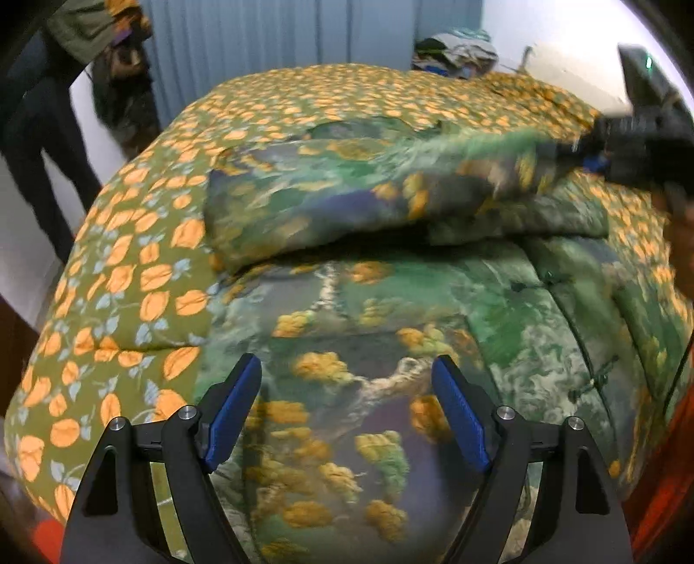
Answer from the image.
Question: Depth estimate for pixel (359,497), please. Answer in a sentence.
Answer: Pixel (359,497) has a depth from the camera of 90 mm.

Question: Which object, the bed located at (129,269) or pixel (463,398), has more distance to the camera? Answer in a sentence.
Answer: In this photo, of the bed located at (129,269) and pixel (463,398), the more distant one is the bed located at (129,269).

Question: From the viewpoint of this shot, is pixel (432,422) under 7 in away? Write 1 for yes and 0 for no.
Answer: 1

